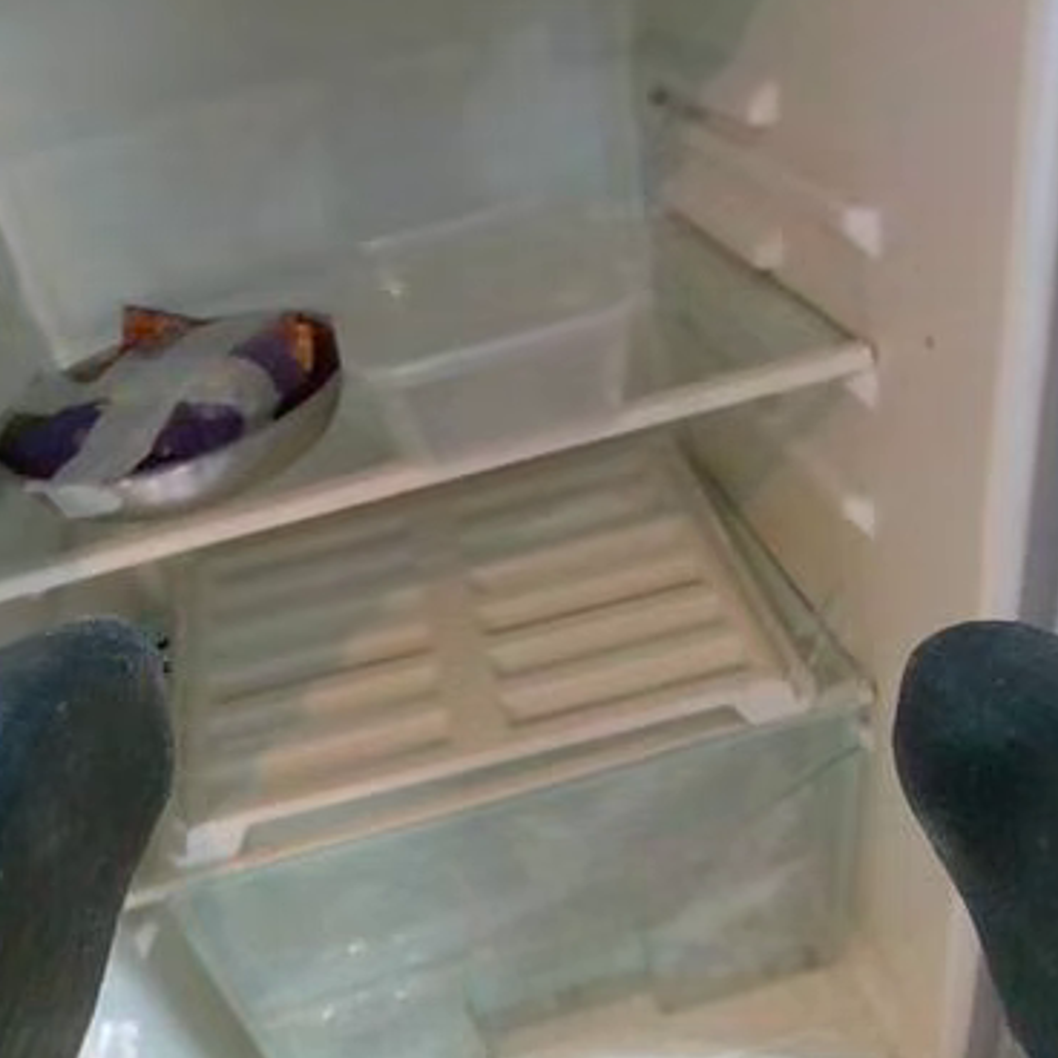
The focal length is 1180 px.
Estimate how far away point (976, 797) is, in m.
0.09
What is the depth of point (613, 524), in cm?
68.8
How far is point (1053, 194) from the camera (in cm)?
33.6
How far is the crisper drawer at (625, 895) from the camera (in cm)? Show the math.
Real size: about 35.1 cm
Endpoints: (230, 1005), (853, 833)
Size in the image = sqrt((853 - 230)^2 + (1005 - 833)^2) = 646 px
Depth = focal length * real size / size in the image = 1180 * 35.1 / 646 = 64.1 cm
